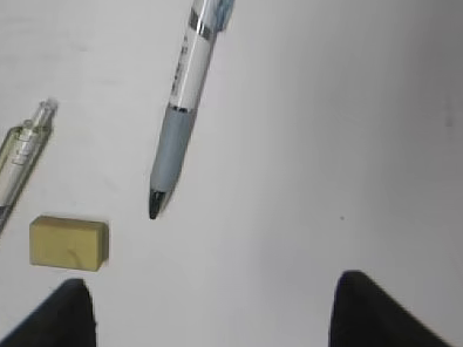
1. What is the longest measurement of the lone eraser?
Somewhere around 3.6 centimeters.
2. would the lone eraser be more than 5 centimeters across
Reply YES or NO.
NO
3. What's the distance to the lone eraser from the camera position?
Estimated at 26.5 centimeters.
